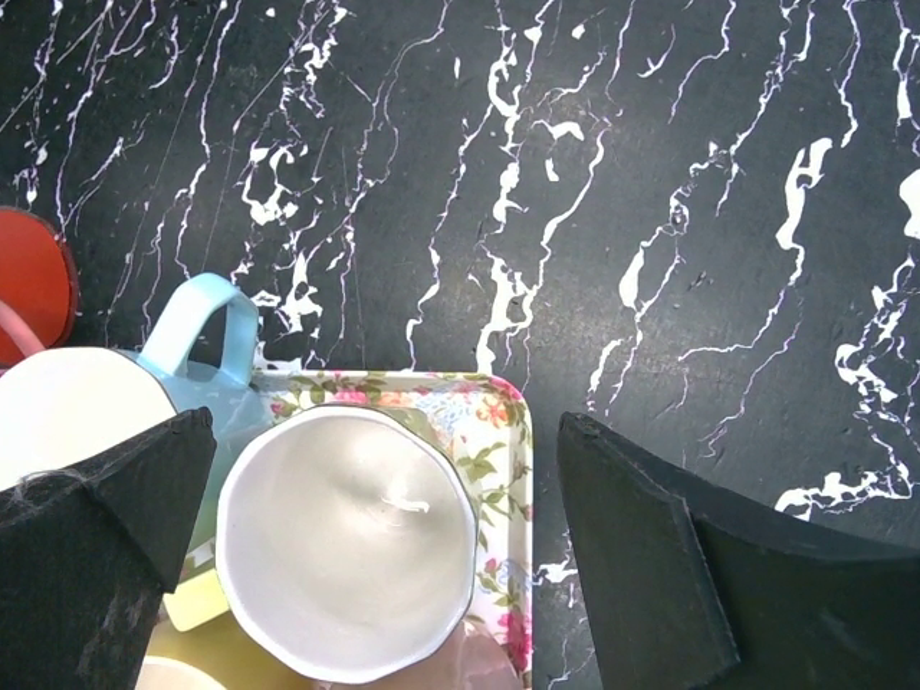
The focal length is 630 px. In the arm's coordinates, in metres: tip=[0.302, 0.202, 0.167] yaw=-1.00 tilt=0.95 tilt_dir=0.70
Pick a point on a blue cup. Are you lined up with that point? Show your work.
Blue cup: pixel (201, 387)
Going straight down, the gripper lands at: (408, 418)
Error right in the picture ~ -0.080 m
Error up in the picture ~ 0.010 m
Picture right, in the arm's axes = (cos(yaw), sin(yaw)) = (cos(-1.00), sin(-1.00)) = (0.540, -0.841)
Picture up, in the arm's axes = (-sin(yaw), cos(yaw)) = (0.841, 0.540)
Move = error right * picture right + error up * picture up = -0.080 * (0.540, -0.841) + 0.010 * (0.841, 0.540) = (-0.035, 0.073) m
New position = tip + move = (0.302, 0.202) + (-0.035, 0.073) = (0.267, 0.275) m
Distance to move = sqrt((-0.035)**2 + 0.073**2) = 0.081 m
Lined up (within 0.02 m)? 0.081 >= 0.02, so no
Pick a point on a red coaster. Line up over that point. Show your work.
Red coaster: pixel (6, 259)
Going straight down, the gripper lands at: (408, 418)
Error right in the picture ~ -0.239 m
Error up in the picture ~ 0.081 m
Picture right, in the arm's axes = (cos(yaw), sin(yaw)) = (cos(-1.00), sin(-1.00)) = (0.540, -0.841)
Picture up, in the arm's axes = (-sin(yaw), cos(yaw)) = (0.841, 0.540)
Move = error right * picture right + error up * picture up = -0.239 * (0.540, -0.841) + 0.081 * (0.841, 0.540) = (-0.061, 0.245) m
New position = tip + move = (0.302, 0.202) + (-0.061, 0.245) = (0.241, 0.447) m
Distance to move = sqrt((-0.061)**2 + 0.245**2) = 0.252 m
Lined up before the move (within 0.02 m)? 0.252 >= 0.02, so no
